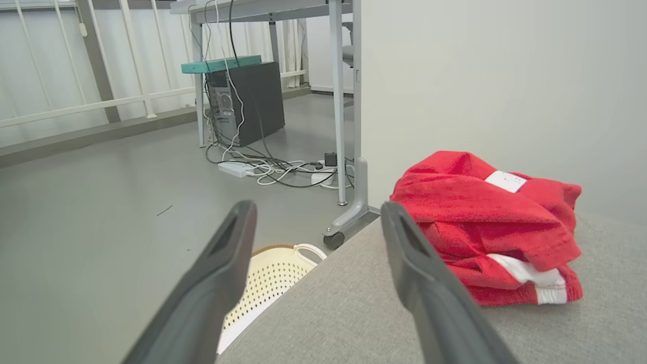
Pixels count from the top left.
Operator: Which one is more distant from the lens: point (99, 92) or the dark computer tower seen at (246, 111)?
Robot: Point (99, 92)
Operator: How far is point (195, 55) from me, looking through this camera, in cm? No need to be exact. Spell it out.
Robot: One hundred eighty centimetres
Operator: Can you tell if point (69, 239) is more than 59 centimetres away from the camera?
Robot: Yes
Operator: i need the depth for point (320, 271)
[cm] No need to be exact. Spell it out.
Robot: Thirty-eight centimetres
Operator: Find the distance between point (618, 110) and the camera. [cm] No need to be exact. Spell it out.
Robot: Fifty-eight centimetres
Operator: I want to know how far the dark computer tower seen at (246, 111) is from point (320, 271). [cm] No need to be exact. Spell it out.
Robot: One hundred sixty-eight centimetres
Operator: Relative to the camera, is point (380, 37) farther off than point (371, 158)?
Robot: No
